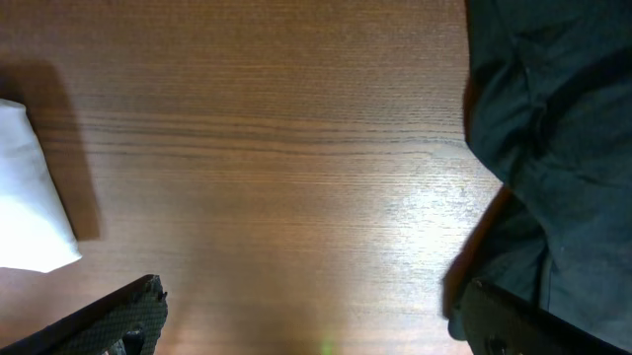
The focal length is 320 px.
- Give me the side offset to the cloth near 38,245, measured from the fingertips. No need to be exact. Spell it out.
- Left by twenty-five centimetres.
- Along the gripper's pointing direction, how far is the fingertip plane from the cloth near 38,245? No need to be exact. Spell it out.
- Sixteen centimetres.
